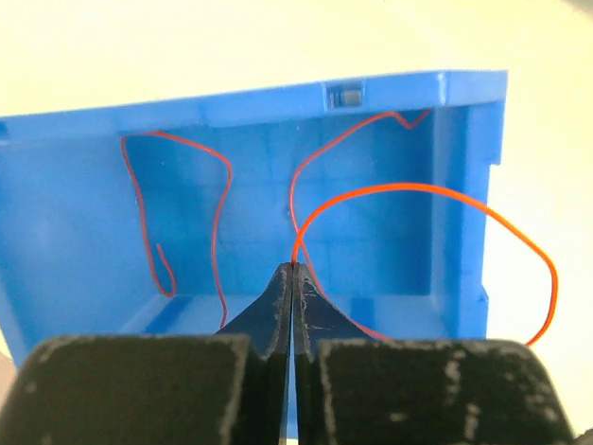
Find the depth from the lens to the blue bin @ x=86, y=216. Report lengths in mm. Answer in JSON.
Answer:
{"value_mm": 217}
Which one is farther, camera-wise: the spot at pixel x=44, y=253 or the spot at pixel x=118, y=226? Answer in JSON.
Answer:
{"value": "spot at pixel x=118, y=226"}
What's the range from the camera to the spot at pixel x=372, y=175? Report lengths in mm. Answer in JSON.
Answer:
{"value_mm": 232}
